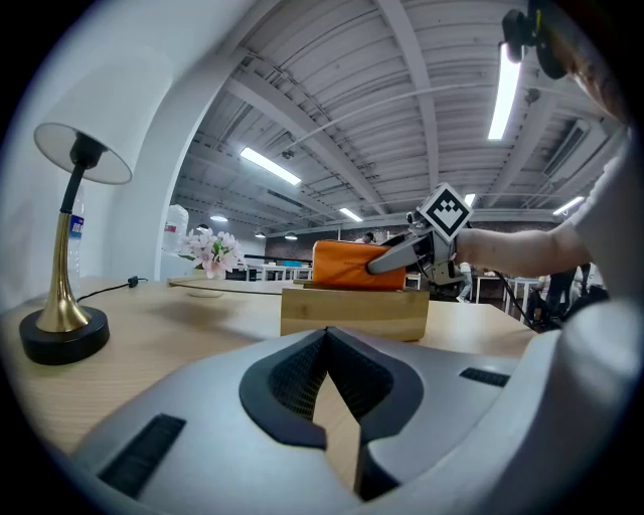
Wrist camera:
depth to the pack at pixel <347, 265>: 0.226 m
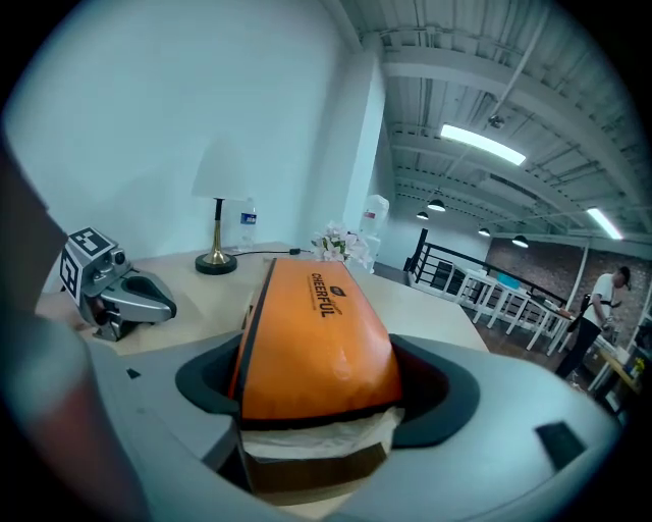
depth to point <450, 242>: 4.146 m
